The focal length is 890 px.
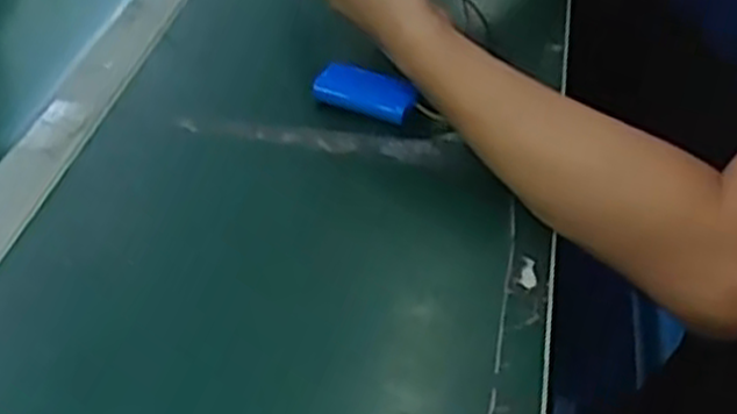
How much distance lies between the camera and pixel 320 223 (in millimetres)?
506

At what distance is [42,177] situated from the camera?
1.760 feet

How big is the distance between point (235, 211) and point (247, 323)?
3.32 inches

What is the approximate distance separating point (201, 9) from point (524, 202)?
1.034 feet

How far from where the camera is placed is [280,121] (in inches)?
23.27

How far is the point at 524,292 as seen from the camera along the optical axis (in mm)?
486

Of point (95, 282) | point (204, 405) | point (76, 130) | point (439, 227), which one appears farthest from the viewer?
point (76, 130)

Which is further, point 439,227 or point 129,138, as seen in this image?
point 129,138

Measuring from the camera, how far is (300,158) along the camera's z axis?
1.840ft

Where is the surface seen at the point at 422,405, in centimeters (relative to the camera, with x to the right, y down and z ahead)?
(2.6, 9.5, 42.8)

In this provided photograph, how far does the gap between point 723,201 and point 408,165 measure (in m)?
0.19

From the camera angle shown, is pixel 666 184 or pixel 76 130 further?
pixel 76 130

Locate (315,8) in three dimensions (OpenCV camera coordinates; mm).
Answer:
(-40, -150, 675)

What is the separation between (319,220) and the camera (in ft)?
1.67

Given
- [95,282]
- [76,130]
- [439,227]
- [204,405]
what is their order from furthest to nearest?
[76,130] → [439,227] → [95,282] → [204,405]

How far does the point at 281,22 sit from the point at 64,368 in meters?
0.34

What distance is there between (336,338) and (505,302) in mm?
95

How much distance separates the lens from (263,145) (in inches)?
22.49

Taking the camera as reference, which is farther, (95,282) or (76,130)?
(76,130)

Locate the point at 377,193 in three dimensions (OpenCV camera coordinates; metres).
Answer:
(0.005, -0.008, 0.537)

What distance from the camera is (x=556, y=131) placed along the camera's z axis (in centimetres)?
49.6

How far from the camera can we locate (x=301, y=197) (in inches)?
20.51
